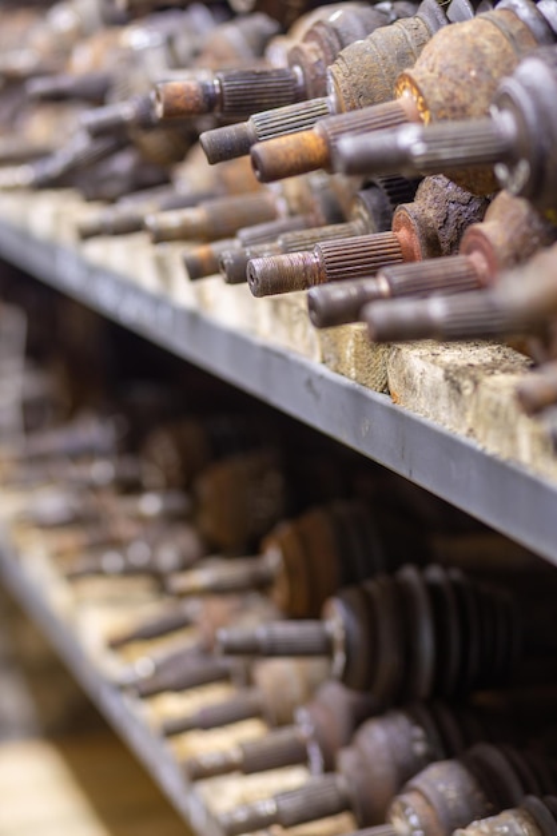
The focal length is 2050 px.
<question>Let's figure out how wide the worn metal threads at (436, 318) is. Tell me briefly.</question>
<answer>The true width of the worn metal threads at (436, 318) is 0.03 meters.</answer>
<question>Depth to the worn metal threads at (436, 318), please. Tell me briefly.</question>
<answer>The camera is separated from the worn metal threads at (436, 318) by 1.35 meters.</answer>
